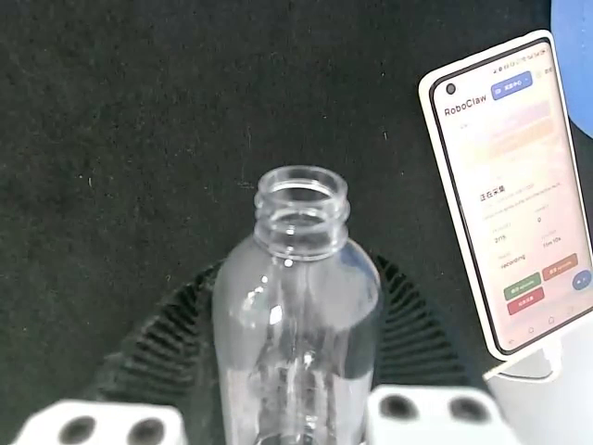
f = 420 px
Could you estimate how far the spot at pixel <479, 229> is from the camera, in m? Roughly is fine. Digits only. 0.21
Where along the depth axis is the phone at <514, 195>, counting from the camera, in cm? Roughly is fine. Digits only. 21
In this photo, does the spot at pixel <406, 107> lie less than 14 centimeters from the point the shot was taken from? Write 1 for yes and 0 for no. 0
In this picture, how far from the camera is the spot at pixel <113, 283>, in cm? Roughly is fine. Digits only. 18
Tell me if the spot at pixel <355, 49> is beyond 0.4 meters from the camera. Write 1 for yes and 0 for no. 0
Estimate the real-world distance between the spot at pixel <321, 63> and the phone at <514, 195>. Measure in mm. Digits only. 113
